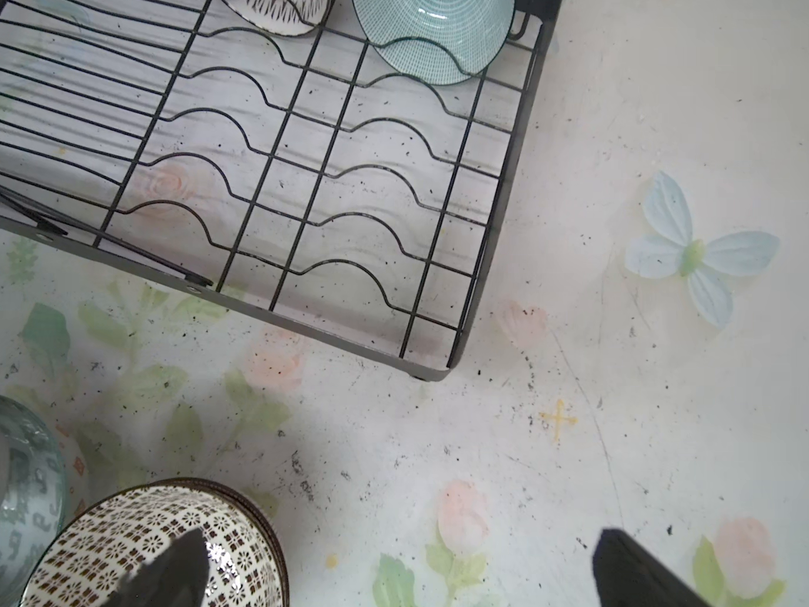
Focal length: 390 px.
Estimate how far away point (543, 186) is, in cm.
30.3
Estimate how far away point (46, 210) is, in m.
0.289
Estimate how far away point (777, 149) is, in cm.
31.4
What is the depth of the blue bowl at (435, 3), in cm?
27.4
